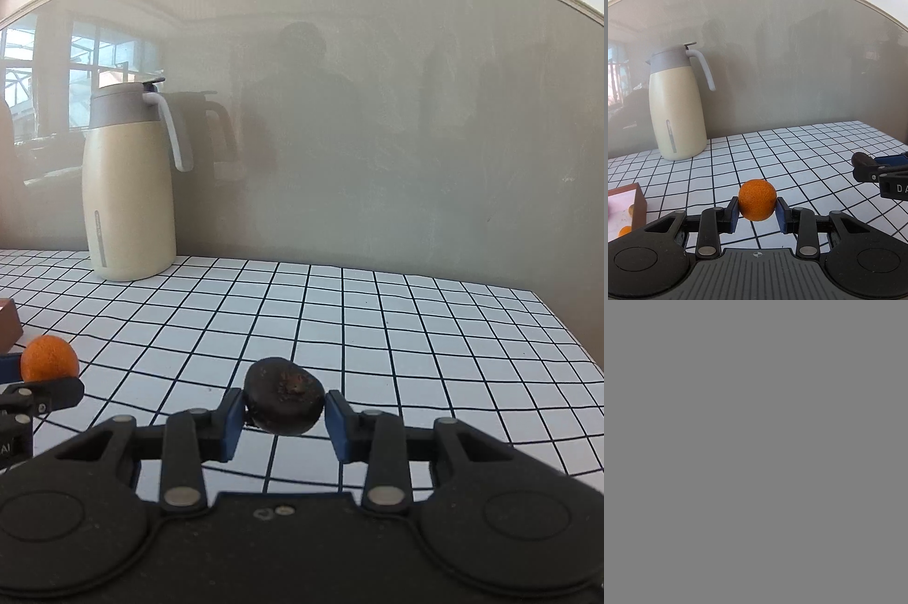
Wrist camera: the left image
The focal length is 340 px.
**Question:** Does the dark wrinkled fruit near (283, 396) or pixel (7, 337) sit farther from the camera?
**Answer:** Pixel (7, 337) sits farther back.

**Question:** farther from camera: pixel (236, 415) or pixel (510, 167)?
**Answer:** Pixel (510, 167), it's more distant.

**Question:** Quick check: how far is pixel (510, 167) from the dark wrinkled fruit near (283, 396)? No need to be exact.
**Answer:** They're about 52 cm apart.

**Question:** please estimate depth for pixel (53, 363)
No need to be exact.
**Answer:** That's 16 cm.

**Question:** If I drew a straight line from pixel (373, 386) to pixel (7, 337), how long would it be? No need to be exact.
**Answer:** Around 39 cm.

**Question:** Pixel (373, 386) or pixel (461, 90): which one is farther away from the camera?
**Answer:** Pixel (461, 90) is the more distant one.

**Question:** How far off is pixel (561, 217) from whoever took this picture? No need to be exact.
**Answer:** Depth: 46 cm.

